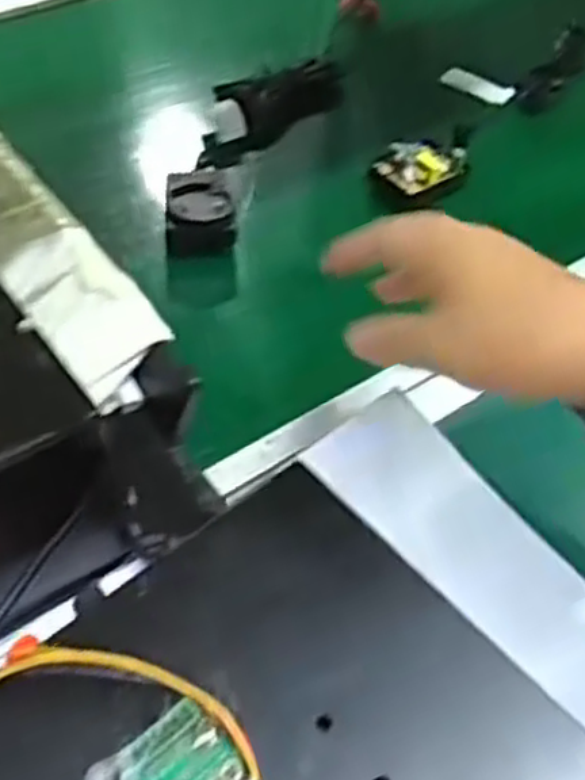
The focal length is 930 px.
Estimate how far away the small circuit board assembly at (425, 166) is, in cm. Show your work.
Opposite edges: (369, 171), (468, 165)
True size ≈ 6.1 cm
Size in the image = √((468 - 369)² + (171 - 165)²) = 99 px
Distance from the camera = focal length · true size / size in the image = 930 · 6.1 / 99 = 57.3 cm
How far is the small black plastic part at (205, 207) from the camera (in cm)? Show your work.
Opposite edges: (200, 168), (199, 257)
True size ≈ 5.2 cm
Size in the image = √((200 - 199)² + (257 - 168)²) = 89 px
Distance from the camera = focal length · true size / size in the image = 930 · 5.2 / 89 = 54.3 cm
